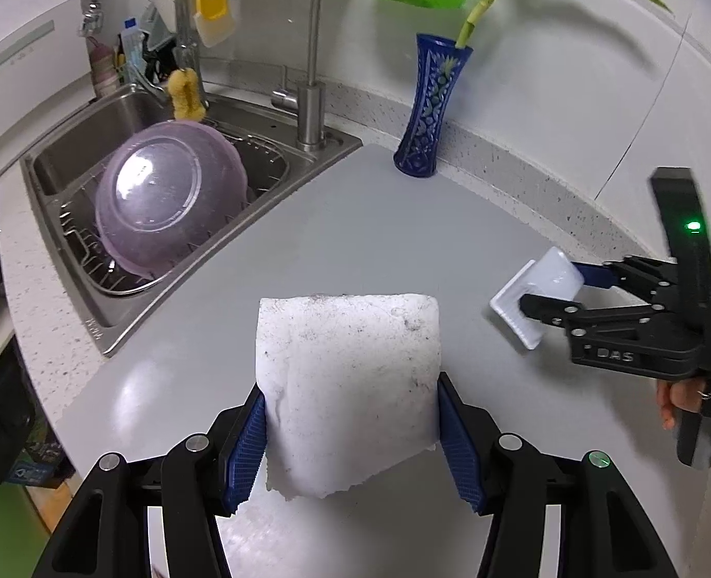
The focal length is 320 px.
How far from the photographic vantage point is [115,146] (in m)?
0.614

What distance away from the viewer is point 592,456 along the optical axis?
0.057m

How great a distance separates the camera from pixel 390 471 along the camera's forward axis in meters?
0.193

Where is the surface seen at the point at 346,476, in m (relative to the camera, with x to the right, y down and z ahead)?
(-0.003, 0.064, 0.096)

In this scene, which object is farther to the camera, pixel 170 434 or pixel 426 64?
pixel 426 64

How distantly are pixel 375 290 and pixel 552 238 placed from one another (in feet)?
0.836

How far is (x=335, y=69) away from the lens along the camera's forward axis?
0.399 m

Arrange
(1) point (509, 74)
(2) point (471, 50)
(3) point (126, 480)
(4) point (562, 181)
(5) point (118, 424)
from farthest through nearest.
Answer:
1. (4) point (562, 181)
2. (1) point (509, 74)
3. (2) point (471, 50)
4. (5) point (118, 424)
5. (3) point (126, 480)

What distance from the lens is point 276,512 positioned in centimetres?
16.8

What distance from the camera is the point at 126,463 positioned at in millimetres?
58

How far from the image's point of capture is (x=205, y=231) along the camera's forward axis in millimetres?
301

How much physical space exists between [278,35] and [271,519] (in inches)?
24.50

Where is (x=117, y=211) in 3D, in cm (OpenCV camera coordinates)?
(-25.0, -8.4, 26.0)

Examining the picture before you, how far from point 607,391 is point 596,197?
23.4 cm

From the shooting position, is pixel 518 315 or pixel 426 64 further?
pixel 426 64

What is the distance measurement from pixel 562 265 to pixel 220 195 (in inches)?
13.30

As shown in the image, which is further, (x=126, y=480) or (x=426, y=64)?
(x=426, y=64)

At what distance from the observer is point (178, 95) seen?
341mm

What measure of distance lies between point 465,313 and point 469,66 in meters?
0.295

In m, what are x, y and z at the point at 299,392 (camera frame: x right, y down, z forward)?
(-0.018, 0.034, 0.099)

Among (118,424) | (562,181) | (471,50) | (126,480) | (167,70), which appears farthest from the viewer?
(167,70)

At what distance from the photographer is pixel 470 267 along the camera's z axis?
30.3 centimetres

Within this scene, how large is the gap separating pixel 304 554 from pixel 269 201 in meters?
0.319
